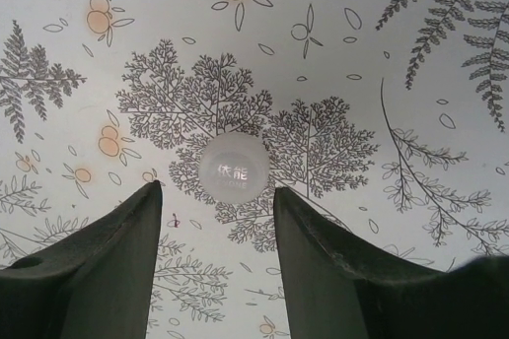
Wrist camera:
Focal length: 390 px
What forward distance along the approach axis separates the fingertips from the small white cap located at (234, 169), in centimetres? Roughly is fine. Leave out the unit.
2
